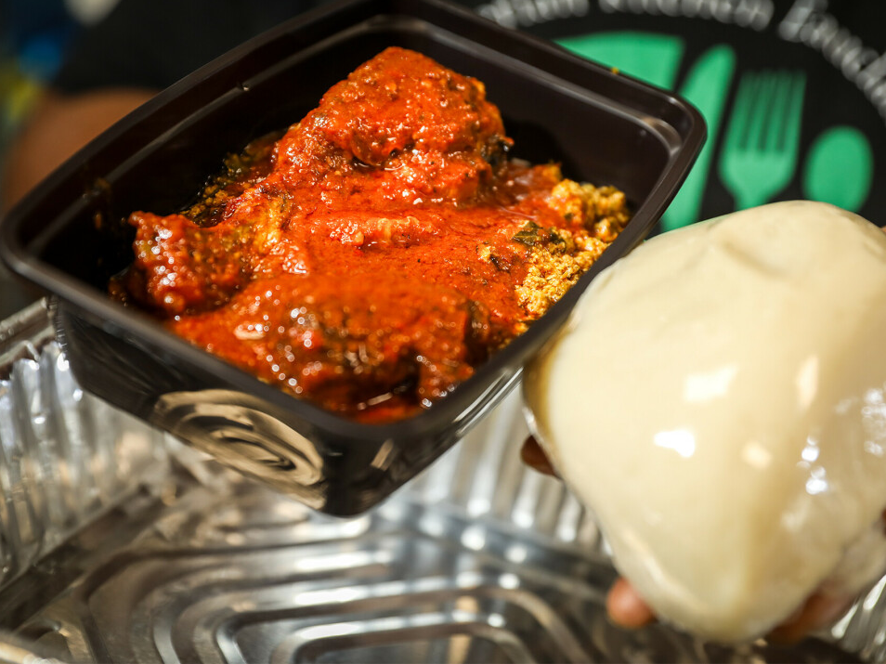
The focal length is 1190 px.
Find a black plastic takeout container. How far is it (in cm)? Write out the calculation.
Location: (258, 106)
Edges: (63, 342), (649, 86)
Span in the image = √((649 − 63)² + (342 − 86)²) = 639 px
Real span ≈ 19.5 cm
Depth = focal length × real span / span in the image = 1190 × 19.5 / 639 = 36.3 cm
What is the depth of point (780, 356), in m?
0.321
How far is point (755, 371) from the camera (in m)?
0.320
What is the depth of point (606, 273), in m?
0.348
